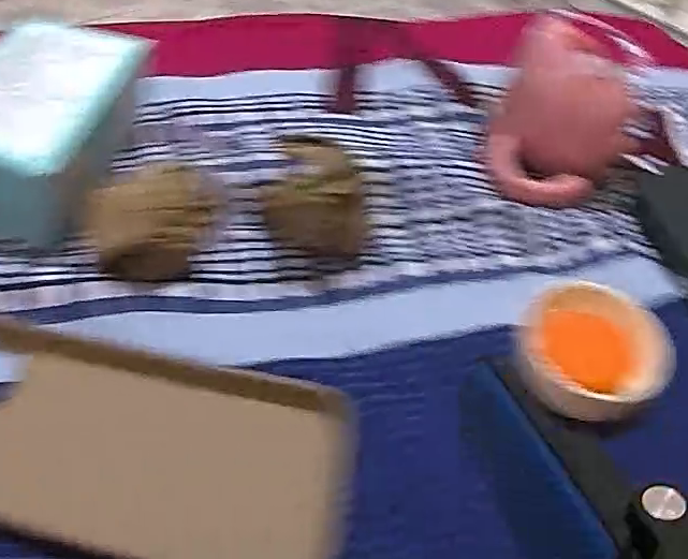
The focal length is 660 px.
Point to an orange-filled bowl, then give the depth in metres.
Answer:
[596,354], 0.252 metres

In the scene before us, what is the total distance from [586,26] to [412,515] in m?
0.412

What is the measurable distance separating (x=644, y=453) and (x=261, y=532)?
0.472 ft

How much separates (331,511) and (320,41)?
295 mm

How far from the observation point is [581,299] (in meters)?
0.268

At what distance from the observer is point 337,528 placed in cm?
19.7

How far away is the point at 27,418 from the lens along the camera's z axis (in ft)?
0.659

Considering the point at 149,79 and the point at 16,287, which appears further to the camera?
the point at 149,79

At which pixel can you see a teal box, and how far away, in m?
(28, 131), 0.240 m

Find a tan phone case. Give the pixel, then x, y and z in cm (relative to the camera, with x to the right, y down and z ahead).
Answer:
(130, 462), at (-6.5, 6.0, 19.8)

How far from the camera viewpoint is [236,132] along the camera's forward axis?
1.080 ft

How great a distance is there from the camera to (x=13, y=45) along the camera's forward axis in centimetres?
27.4

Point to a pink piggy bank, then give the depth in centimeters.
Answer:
(569,118), 31.3 centimeters

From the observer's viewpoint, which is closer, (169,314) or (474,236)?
(169,314)

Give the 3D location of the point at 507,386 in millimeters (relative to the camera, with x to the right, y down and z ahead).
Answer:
(27, 18, 105)

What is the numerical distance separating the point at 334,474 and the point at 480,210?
0.159m

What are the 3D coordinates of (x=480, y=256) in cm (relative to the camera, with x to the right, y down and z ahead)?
(6.3, -0.9, 30.0)

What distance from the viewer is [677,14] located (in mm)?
1787

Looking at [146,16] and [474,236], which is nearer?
[474,236]

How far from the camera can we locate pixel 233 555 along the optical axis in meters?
0.182

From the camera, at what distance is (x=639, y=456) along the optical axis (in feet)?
0.748
